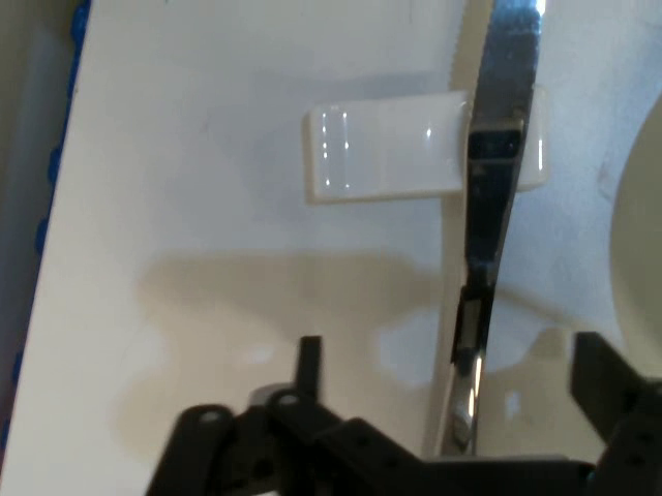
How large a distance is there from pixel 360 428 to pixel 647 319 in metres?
0.133

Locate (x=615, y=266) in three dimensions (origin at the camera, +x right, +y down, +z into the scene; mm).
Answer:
(92, 6, 205)

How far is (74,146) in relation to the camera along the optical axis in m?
0.220

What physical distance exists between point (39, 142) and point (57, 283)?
1.229 ft

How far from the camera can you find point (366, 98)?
209 mm

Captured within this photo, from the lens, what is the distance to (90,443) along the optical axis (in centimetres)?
22.8

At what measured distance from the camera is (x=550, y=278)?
207mm

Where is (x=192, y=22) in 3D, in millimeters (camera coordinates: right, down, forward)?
(-47, -77, 214)

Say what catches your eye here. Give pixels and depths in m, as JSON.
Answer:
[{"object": "silver knife", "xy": [486, 238], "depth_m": 0.195}]

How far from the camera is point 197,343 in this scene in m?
0.221

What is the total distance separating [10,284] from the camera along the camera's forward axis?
1.793 ft

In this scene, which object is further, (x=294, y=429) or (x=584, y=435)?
(x=584, y=435)

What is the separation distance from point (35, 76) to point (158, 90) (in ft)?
1.243

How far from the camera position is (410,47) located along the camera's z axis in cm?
20.7

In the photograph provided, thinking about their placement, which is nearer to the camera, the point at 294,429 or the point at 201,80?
the point at 294,429

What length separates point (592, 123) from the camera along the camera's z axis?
202mm

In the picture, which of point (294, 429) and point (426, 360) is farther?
point (426, 360)

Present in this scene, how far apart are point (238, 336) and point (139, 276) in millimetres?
41
